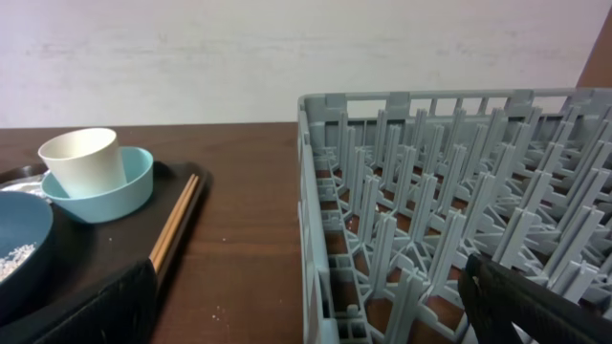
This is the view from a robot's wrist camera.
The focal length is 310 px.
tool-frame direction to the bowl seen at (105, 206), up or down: Down
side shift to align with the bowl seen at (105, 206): Left: 223 mm
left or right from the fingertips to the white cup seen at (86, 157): Left
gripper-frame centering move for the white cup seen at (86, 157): Left: 228 mm, then down: 50 mm
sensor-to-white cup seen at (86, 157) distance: 322 mm
